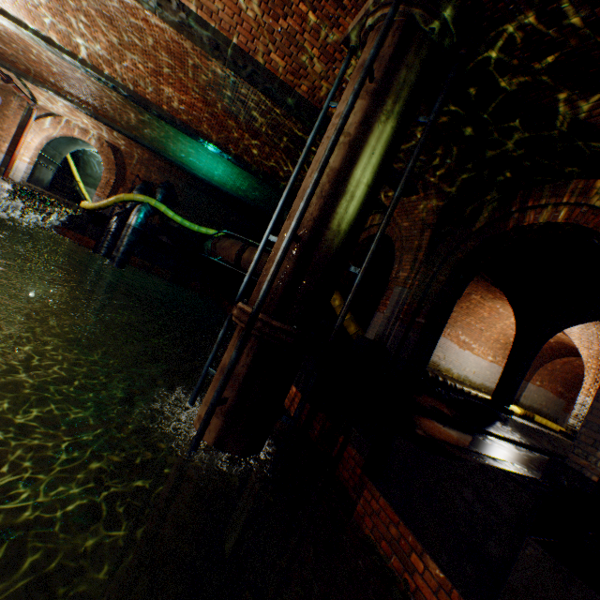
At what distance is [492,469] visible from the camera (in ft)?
8.35

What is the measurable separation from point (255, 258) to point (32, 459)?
7.96m

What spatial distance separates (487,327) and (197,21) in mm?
16652

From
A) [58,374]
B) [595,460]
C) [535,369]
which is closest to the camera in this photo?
[595,460]

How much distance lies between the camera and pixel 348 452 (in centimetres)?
443

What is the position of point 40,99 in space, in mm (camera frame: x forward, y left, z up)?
(15031, 12988, 10029)

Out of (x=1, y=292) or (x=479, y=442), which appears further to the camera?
(x=1, y=292)

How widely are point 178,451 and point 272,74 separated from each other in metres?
9.81

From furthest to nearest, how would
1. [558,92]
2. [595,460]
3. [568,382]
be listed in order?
[568,382] → [558,92] → [595,460]

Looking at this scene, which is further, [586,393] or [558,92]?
[586,393]

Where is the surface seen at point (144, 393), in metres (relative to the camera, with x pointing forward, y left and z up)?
(11.95, 6.18, -3.72)

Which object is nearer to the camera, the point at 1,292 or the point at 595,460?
the point at 595,460

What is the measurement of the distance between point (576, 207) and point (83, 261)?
18920mm

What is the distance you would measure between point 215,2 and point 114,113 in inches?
400

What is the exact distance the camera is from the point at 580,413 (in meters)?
11.7

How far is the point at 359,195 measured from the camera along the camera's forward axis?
146 inches

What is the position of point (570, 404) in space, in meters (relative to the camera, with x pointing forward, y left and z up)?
(19.66, -17.72, -6.85)

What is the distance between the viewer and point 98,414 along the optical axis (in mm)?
9727

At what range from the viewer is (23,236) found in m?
14.6

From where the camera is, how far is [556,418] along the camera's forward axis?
19.9 meters

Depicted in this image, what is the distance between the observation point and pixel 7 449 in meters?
7.28

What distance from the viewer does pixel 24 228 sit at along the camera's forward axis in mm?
14555

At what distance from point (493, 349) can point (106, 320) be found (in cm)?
2104
